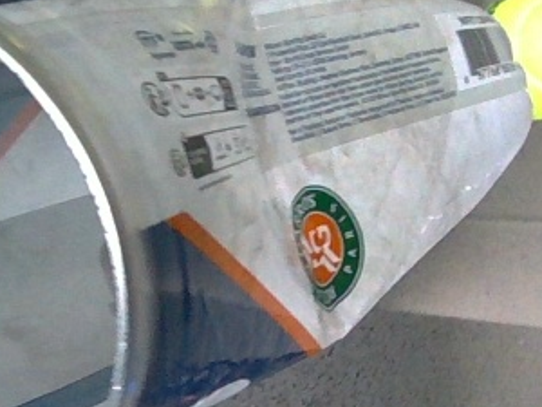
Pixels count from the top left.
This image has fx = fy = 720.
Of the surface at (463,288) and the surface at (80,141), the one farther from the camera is the surface at (463,288).
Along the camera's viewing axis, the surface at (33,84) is 9 cm out.
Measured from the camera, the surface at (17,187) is 15 cm away.
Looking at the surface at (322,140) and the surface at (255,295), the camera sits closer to the surface at (255,295).
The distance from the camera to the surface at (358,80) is 18 cm.
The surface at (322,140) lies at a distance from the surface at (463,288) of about 27 cm.
